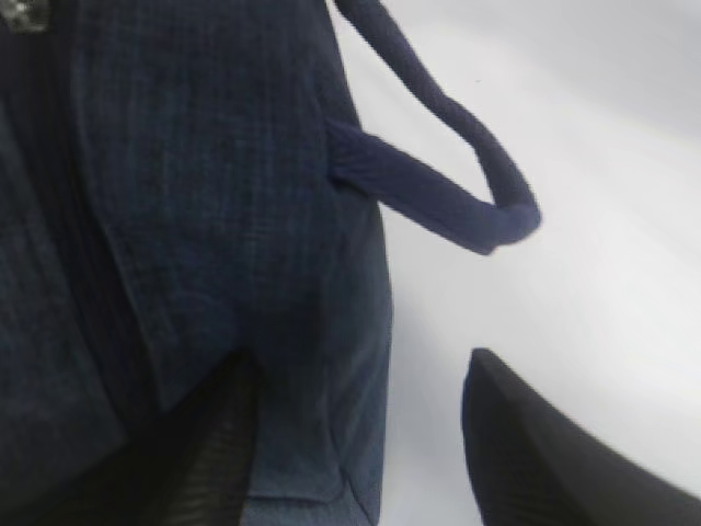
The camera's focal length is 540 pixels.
> Check whether the distance from the camera to point (45, 502) exceeds 3 cm. True or false?
True.
> Give the depth of point (172, 486) relative to the camera. Reply in plain English.
In camera coordinates, point (172, 486) has a depth of 6.9 cm.
> Need to know the nearer one: point (260, 423) or point (519, 509). Reply in plain English.
Of point (260, 423) and point (519, 509), the lower depth value goes to point (519, 509).
> is the camera less than 3.8 cm away from point (170, 446)
True or false?
False.
> Is point (187, 208) nearer than 6 cm to the camera or not? True or false?
False.
> What distance separates point (260, 423) from point (45, 502)? Reply in plain English.
Measured in 3D, the distance from point (260, 423) to point (45, 502) is 5.7 cm.
> Could you check if point (202, 341) is closer to the camera than 20 cm? True or false?
True.
